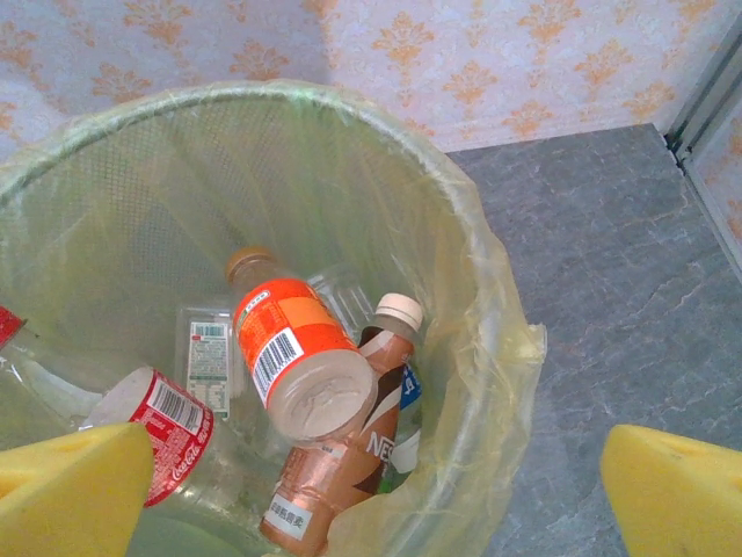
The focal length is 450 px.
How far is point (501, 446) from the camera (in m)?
0.156
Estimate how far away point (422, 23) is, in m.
0.424
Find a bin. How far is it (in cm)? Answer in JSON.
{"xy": [128, 211], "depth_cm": 27.8}
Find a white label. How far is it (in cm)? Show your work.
Location: (292, 519)
Opposite edges: (280, 530), (294, 505)
Size in the image = sqrt((294 - 280)**2 + (530 - 505)**2) = 29 px
True size ~ 1.4 cm
Distance from the camera = focal length * true size / size in the image = 450 * 1.4 / 29 = 21.7 cm
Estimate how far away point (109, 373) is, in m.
0.236
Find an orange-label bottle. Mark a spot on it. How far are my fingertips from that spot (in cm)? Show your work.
Where the fingertips would meet: at (377, 445), depth ~ 9.3 cm
Orange-label bottle: at (284, 325), depth ~ 24.2 cm
Forward = object depth - fingertip depth = 24.2 - 9.3 = 14.9 cm
Right of the fingertips ~ -4.9 cm
Down from the fingertips ~ -0.8 cm
Total distance = sqrt(forward**2 + right**2 + down**2) = sqrt(14.9**2 + (-4.9)**2 + (-0.8)**2) = 15.7 cm
